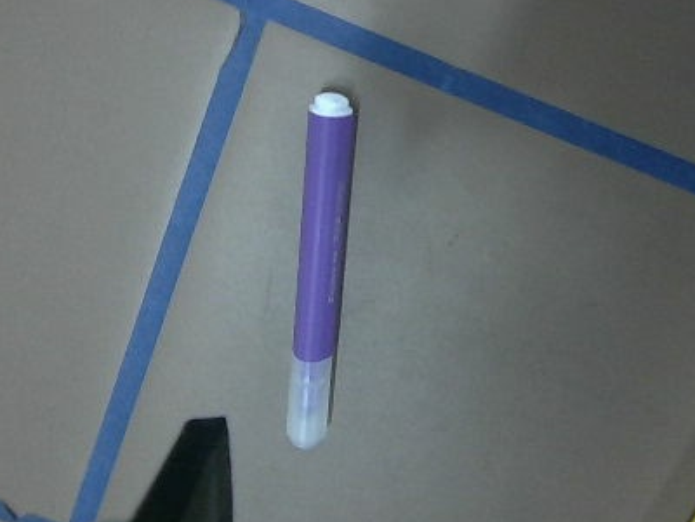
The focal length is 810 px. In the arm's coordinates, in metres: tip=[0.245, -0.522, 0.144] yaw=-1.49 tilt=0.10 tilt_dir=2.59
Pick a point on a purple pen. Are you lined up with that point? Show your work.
Purple pen: at (330, 122)
Where the gripper would land: (466, 228)
Offset right in the image ~ -0.046 m
Offset up in the image ~ 0.042 m
Image right, in the arm's axes = (cos(yaw), sin(yaw)) = (cos(-1.49), sin(-1.49)) = (0.081, -0.997)
Image up, in the arm's axes = (-sin(yaw), cos(yaw)) = (0.997, 0.081)
Move = offset right * image right + offset up * image up = -0.046 * (0.081, -0.997) + 0.042 * (0.997, 0.081) = (0.038, 0.049) m
Goal = tip + move = (0.245, -0.522) + (0.038, 0.049) = (0.283, -0.473) m
Distance to move = sqrt(0.038**2 + 0.049**2) = 0.062 m
Lined up (within 0.02 m)? 0.062 >= 0.02, so no
